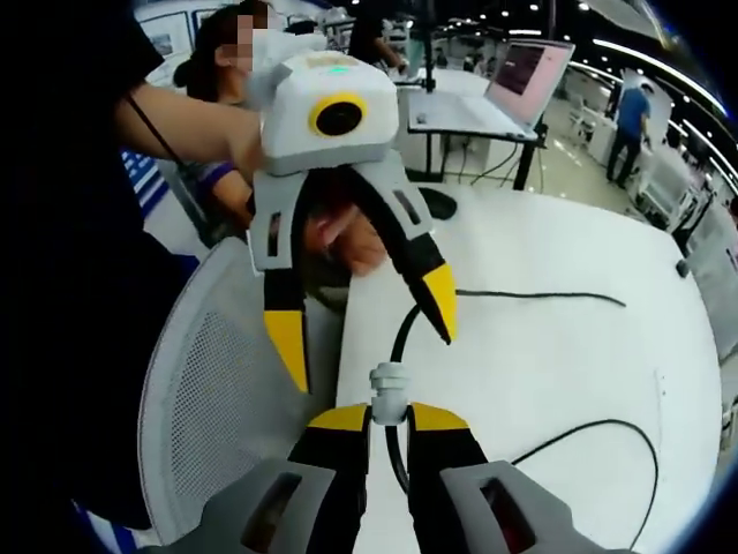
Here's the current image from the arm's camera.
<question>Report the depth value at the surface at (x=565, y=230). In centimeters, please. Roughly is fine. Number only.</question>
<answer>41</answer>
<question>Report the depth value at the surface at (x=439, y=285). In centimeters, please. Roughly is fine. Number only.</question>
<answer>14</answer>
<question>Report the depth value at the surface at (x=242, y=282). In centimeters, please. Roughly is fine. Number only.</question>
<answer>24</answer>
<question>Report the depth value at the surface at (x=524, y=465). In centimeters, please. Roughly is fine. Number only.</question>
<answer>20</answer>
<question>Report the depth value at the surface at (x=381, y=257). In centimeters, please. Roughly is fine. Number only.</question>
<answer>36</answer>
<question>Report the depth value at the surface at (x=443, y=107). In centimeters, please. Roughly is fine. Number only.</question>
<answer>45</answer>
